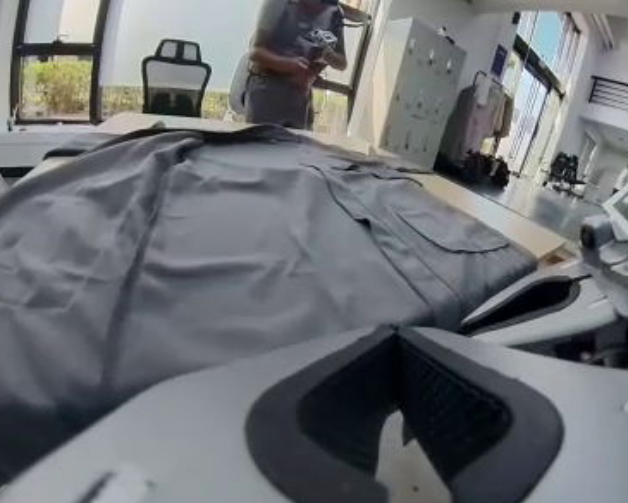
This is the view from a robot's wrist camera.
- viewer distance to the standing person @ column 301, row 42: 3.4 ft.
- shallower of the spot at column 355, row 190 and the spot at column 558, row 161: The spot at column 355, row 190.
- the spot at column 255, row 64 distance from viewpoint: 4.0 ft.
